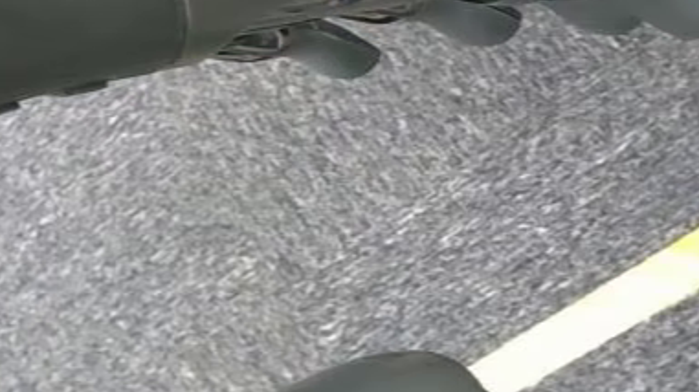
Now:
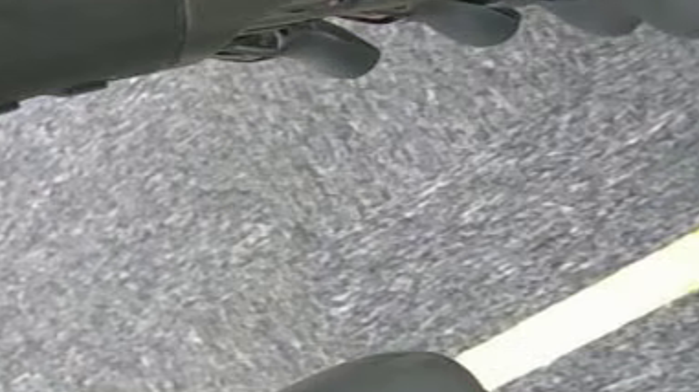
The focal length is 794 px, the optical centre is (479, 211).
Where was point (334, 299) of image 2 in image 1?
[322, 328]
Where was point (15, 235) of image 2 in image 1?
[4, 278]
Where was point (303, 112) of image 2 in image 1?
[280, 146]
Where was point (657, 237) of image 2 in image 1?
[631, 254]
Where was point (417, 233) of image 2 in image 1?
[398, 260]
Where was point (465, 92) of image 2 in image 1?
[435, 120]
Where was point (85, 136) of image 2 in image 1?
[68, 177]
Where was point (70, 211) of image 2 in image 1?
[57, 252]
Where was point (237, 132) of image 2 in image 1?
[216, 167]
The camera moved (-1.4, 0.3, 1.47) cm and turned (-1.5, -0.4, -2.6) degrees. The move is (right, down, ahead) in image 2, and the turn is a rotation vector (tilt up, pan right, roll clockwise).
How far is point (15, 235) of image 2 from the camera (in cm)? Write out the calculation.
Same point in image 1: (4, 278)
Lens distortion: small
Without the rotation = (4, 278) rotated by (1.5, 0.4, 2.6) degrees = (10, 236)
Parallax in x = 10 - 15 = -5 px, too small to triangulate
Depth: about 85.2 cm
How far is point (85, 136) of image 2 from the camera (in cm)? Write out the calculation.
Same point in image 1: (68, 177)
Lens distortion: small
Without the rotation = (68, 177) rotated by (1.5, 0.4, 2.6) degrees = (77, 138)
Parallax in x = 77 - 85 = -8 px, too small to triangulate
Depth: about 82.6 cm
